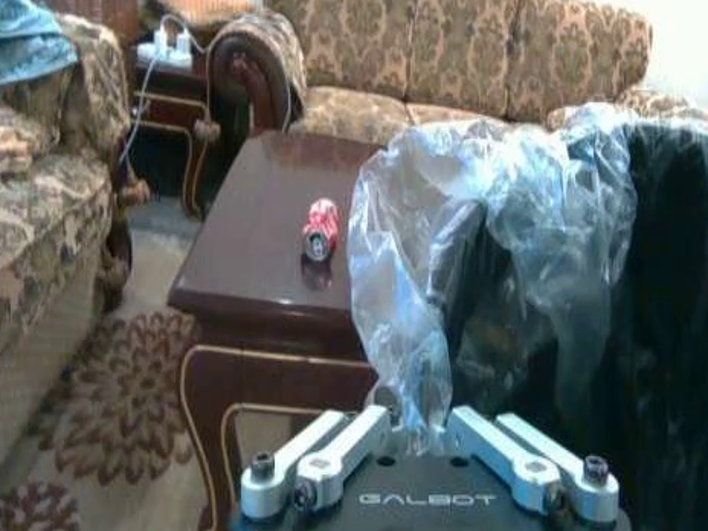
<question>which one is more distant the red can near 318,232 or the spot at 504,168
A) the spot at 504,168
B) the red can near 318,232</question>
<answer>B</answer>
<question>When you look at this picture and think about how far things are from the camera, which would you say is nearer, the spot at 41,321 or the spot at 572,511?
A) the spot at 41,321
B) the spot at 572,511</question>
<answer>B</answer>
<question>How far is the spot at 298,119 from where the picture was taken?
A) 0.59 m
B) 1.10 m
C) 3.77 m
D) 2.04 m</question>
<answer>D</answer>
